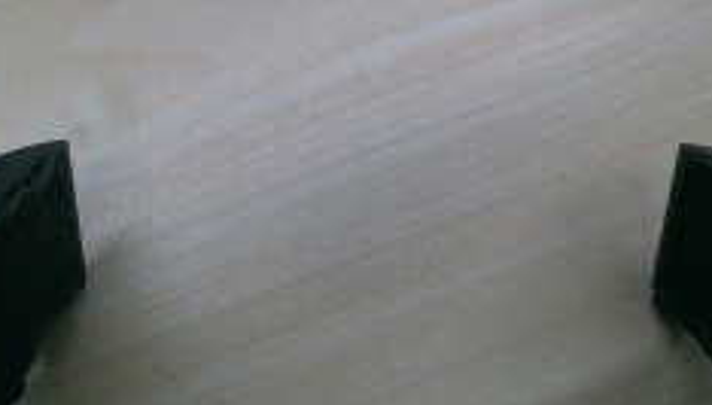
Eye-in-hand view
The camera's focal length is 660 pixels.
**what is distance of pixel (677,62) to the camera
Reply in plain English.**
It's 12.0 cm away.

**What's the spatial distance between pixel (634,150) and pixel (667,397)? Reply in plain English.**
Roughly 3.9 cm in a straight line.

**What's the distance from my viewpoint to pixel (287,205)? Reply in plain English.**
I'd estimate 10.5 cm.

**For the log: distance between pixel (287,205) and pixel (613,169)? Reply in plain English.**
That's roughly 5.4 cm.

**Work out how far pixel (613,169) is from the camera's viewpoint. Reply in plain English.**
Roughly 11.1 cm from the viewpoint.

